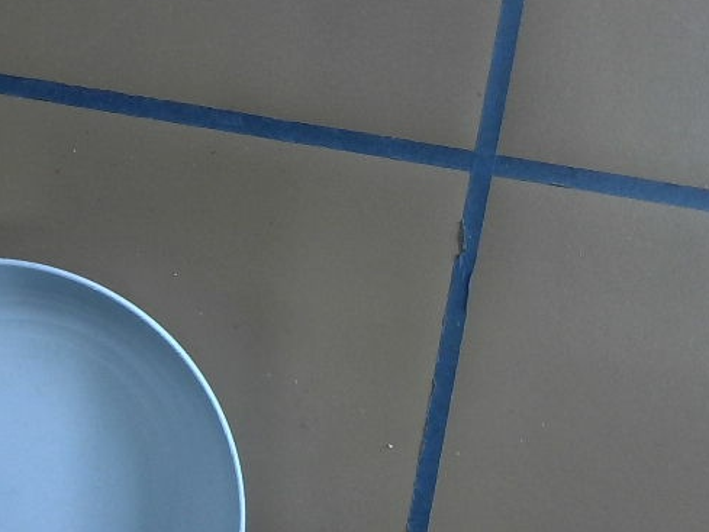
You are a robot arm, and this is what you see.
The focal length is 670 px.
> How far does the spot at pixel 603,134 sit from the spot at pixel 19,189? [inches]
11.0 inches
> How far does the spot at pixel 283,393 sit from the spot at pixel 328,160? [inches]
4.5 inches
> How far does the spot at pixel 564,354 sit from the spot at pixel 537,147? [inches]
3.9 inches
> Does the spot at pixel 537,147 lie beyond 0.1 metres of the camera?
Yes
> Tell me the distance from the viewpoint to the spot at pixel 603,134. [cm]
31.8 centimetres
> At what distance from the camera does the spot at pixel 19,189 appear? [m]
0.314 metres
